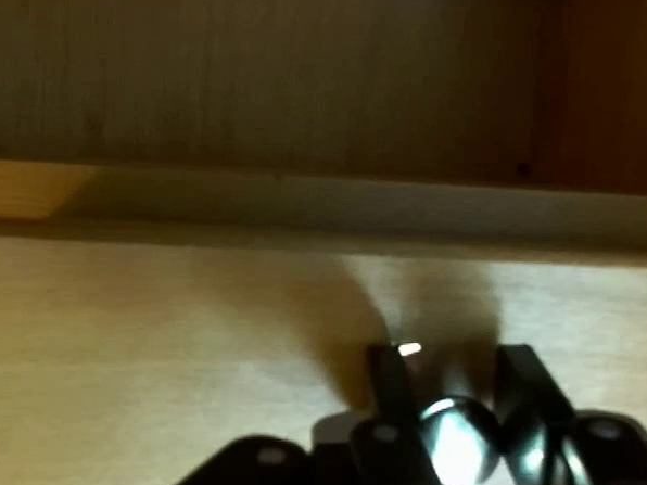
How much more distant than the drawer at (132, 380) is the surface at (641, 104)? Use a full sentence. The surface at (641, 104) sits deeper in the scene than the drawer at (132, 380), by 10.9 cm.
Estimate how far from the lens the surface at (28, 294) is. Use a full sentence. The camera sees the surface at (28, 294) at a depth of 16.2 cm.
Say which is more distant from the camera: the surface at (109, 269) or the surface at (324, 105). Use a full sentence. Measured from the camera, the farther of the surface at (109, 269) and the surface at (324, 105) is the surface at (324, 105).
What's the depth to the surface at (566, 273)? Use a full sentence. From the viewpoint of this photo, the surface at (566, 273) is 17.2 cm away.
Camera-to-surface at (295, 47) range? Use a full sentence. The range from the camera to the surface at (295, 47) is 36.7 cm.
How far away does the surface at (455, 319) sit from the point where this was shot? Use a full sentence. Measured from the camera, the surface at (455, 319) is 17.2 cm away.
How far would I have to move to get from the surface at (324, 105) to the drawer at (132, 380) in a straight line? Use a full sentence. The actual distance between the surface at (324, 105) and the drawer at (132, 380) is close to 22.6 cm.
